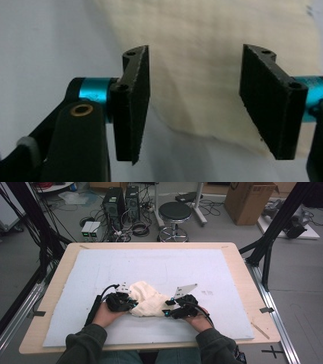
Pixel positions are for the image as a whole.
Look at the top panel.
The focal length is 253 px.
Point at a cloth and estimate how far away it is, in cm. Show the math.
Pixel: (203, 16)
Edge pixels: (117, 37), (319, 37)
Apparent span = 319 - 117 = 202 px
Actual span ~ 12.2 cm
Distance = focal length * actual span / apparent span = 253 * 12.2 / 202 = 15.3 cm
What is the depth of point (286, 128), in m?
0.069
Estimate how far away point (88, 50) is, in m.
0.160
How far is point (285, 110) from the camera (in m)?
0.068
